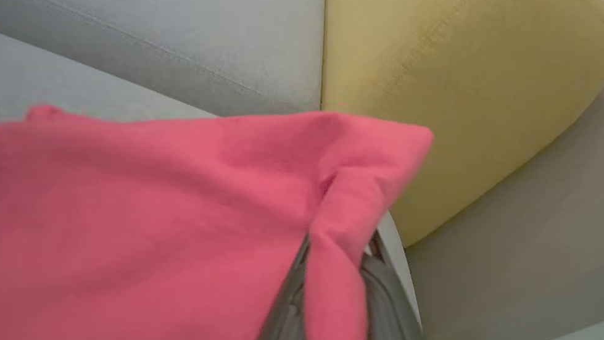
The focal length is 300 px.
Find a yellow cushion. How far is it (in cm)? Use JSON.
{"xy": [471, 29], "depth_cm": 35.0}
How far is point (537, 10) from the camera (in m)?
0.340
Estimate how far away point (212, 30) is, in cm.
46.1
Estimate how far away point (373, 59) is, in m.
0.432
